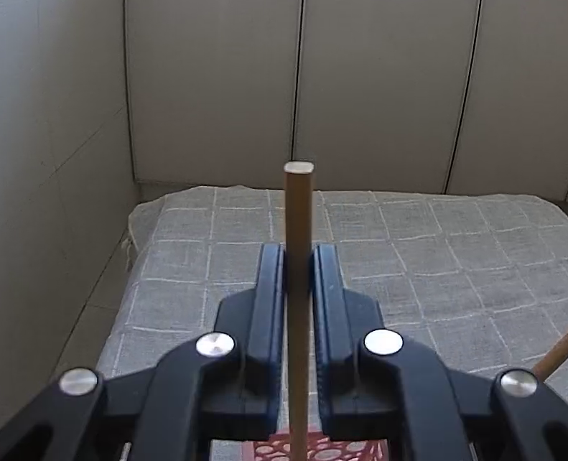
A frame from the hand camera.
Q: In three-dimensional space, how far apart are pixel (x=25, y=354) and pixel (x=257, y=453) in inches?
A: ~20.8 in.
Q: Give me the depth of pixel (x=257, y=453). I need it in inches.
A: ~8.6 in.
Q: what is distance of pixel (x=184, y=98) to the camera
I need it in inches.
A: ~36.7 in.
